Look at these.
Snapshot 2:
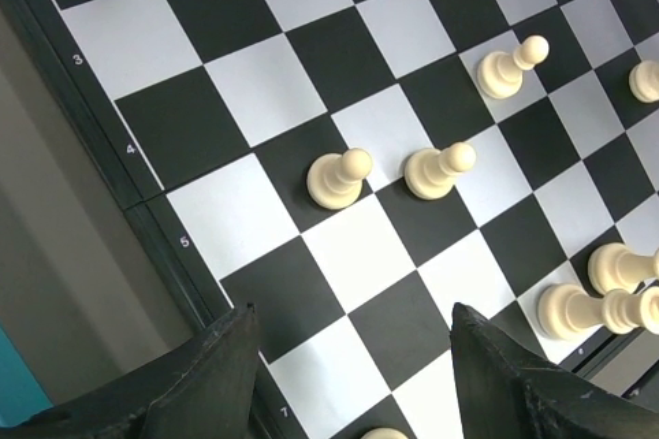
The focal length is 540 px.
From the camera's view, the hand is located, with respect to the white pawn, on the left.
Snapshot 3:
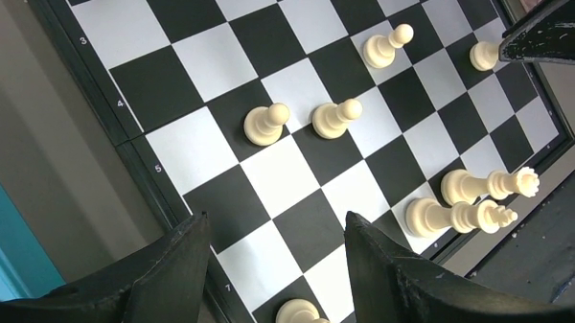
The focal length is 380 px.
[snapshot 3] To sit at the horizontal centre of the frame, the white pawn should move left.
